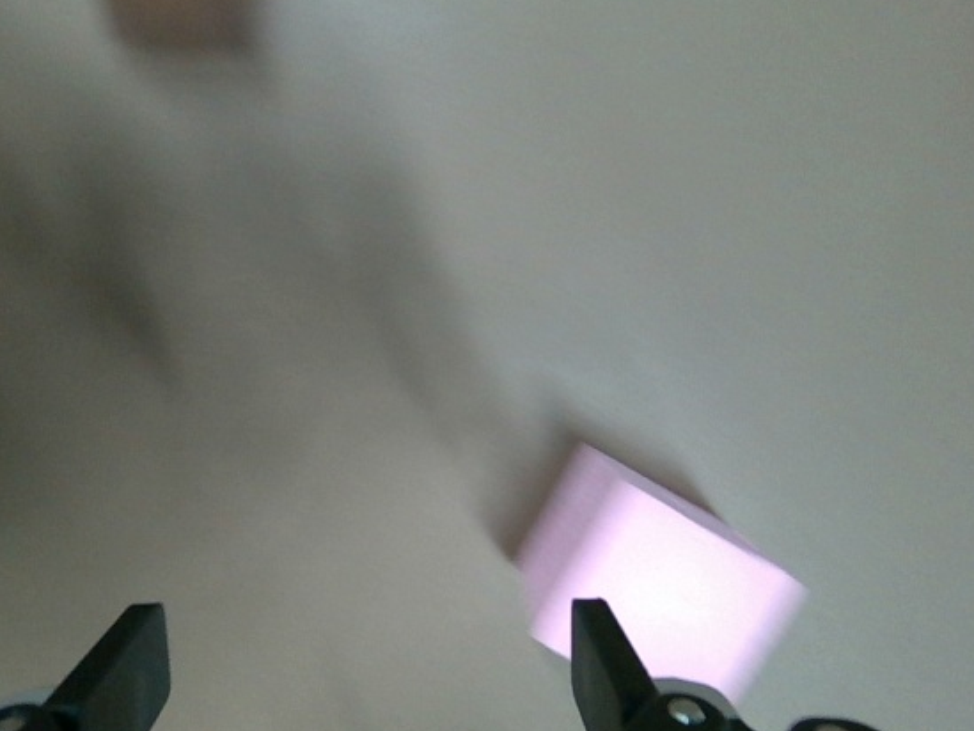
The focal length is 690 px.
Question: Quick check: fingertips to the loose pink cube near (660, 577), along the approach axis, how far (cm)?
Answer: 4.8cm.

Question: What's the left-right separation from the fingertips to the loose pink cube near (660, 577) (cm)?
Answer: Right: 8.8cm.

